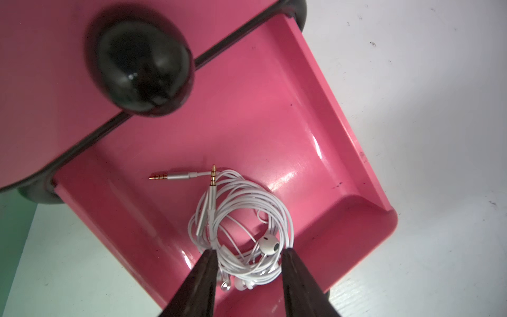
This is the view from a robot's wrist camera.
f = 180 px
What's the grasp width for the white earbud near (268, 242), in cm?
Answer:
I'd put it at 1.6 cm.
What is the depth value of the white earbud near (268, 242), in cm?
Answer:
I'd estimate 14.4 cm.
